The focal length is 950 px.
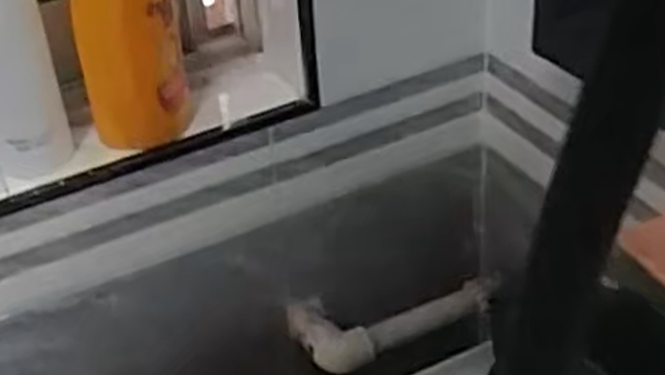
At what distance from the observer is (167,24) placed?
0.753m

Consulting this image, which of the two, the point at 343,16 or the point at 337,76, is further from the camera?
the point at 337,76

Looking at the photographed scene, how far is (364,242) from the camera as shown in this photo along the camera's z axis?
0.952m

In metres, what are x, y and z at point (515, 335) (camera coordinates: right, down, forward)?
(0.135, 0.109, 0.747)

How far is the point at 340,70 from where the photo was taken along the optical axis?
97.2cm

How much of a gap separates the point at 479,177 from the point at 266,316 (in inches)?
10.43

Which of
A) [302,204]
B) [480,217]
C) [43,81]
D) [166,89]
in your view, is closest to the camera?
[43,81]

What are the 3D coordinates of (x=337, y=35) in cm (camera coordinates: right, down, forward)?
(0.5, -14.5, 90.5)

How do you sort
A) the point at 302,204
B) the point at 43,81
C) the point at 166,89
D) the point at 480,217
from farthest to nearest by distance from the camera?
1. the point at 480,217
2. the point at 302,204
3. the point at 166,89
4. the point at 43,81

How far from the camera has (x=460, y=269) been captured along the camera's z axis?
98.9 centimetres

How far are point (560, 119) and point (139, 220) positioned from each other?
42.5cm

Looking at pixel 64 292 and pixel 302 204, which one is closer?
pixel 64 292

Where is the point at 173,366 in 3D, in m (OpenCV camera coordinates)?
(-0.148, 0.165, 0.885)

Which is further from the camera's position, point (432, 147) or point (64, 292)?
point (432, 147)

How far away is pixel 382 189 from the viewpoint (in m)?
0.937

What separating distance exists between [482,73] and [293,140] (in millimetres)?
201

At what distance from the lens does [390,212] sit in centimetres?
95.0

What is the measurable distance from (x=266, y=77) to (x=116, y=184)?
0.215 metres

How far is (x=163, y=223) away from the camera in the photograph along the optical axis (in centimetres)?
81.6

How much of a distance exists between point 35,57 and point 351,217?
0.353 meters

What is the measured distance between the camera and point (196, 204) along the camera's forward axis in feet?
2.722

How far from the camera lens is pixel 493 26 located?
2.994 ft
